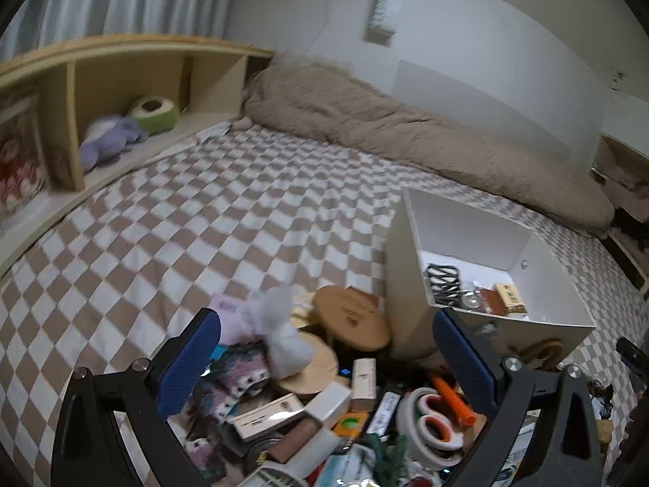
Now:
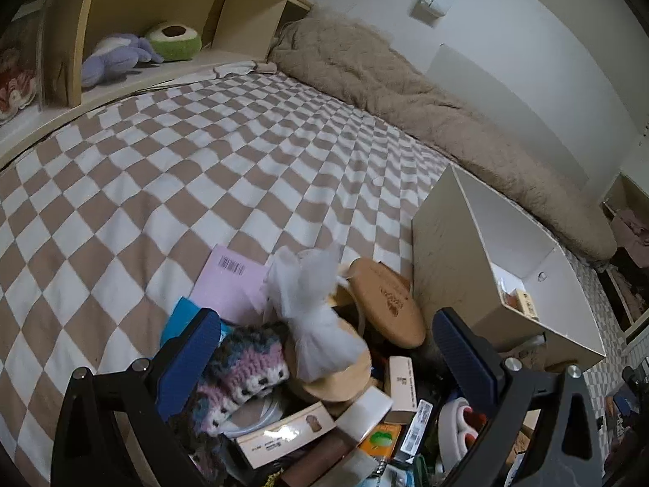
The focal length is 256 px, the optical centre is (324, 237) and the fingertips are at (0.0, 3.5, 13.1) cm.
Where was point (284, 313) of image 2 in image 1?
[257, 332]
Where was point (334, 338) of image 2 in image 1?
[292, 346]
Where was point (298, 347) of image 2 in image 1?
[270, 355]
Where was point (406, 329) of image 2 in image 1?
[365, 336]
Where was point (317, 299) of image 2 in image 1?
[280, 320]
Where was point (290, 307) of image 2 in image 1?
[261, 327]
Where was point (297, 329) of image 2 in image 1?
[268, 343]
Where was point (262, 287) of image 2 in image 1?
[243, 317]
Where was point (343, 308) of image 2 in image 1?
[314, 327]
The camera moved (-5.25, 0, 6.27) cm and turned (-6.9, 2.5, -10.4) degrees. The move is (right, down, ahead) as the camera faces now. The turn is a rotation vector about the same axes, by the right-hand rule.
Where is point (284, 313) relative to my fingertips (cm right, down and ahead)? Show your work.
Match in image 1: (257, 332)
Lens distortion: too large to triangulate
Estimated depth ≈ 13.9 cm
Right of the camera ≈ -2.3 cm
Down from the camera ≈ 4.3 cm
Offset = (right, down, depth) - fingertips = (-2.3, 4.3, 13.9) - (0.0, 3.5, 13.1) = (-2.3, 0.8, 0.8) cm
If I closed now, would that point be between the fingertips? maybe
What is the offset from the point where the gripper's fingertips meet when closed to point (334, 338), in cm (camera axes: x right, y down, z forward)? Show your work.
Match in image 1: (292, 346)
Lens distortion: small
Without the rotation = (292, 346) rotated by (6.9, -2.5, 10.4) degrees = (266, 304)
Disparity in x = 266 - 334 = -68 px
Pixels from centre = 266 - 324 = -58 px
Depth = (focal length · move right - pixels from centre · move ahead) / disparity = (256 · (-5.25) - (-58) · 6.27) / (-68) = (-1344 - (-363.66)) / (-68) = -980.34 / (-68) = 14.4 cm
Right of the camera ≈ 0.6 cm
Down from the camera ≈ 6.1 cm
Offset = (right, down, depth) - fingertips = (0.6, 6.1, 14.4) - (0.0, 3.5, 13.1) = (0.6, 2.6, 1.3) cm
If I closed now, would that point be between the fingertips? no
